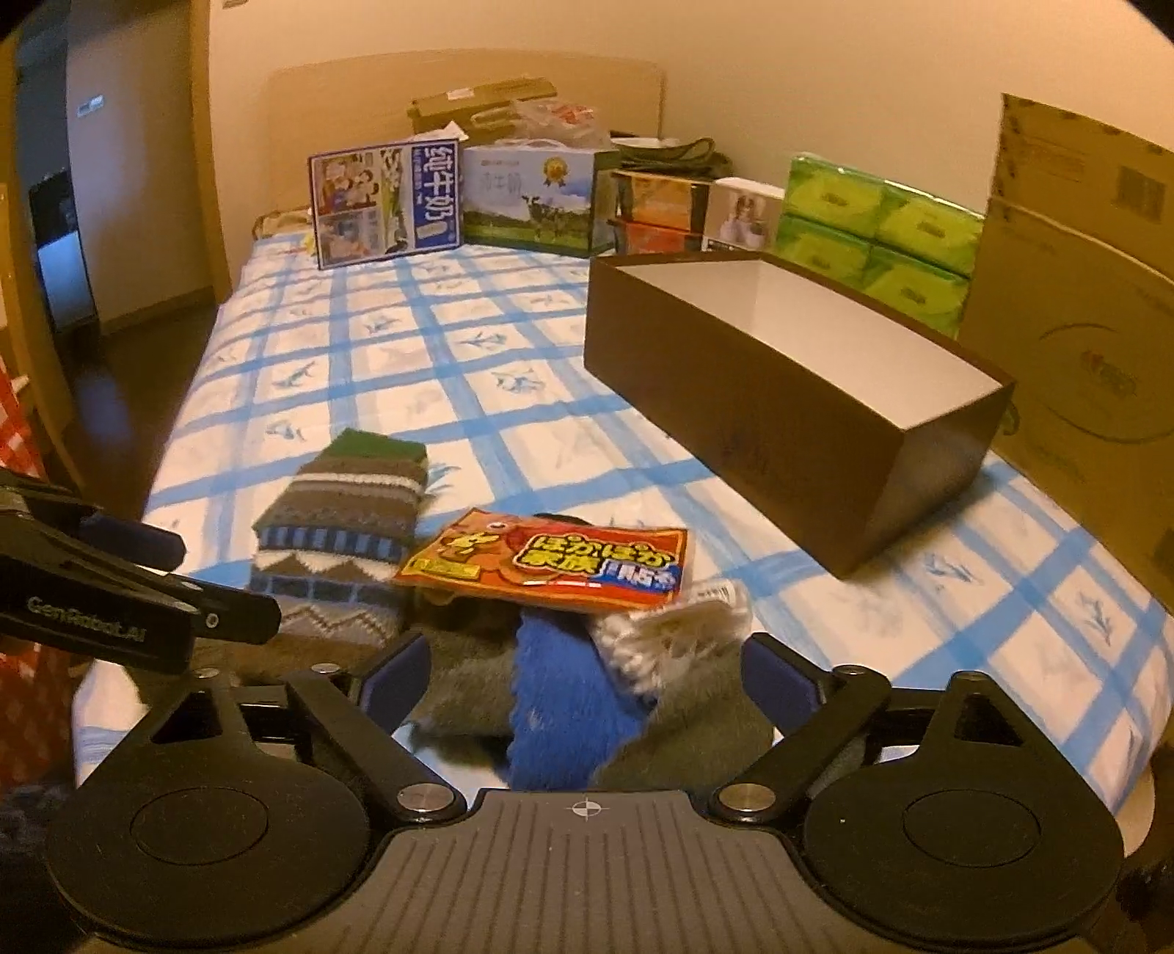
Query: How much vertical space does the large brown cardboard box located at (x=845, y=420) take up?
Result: about 4.6 in
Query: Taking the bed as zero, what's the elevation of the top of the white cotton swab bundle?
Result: about 2.7 in
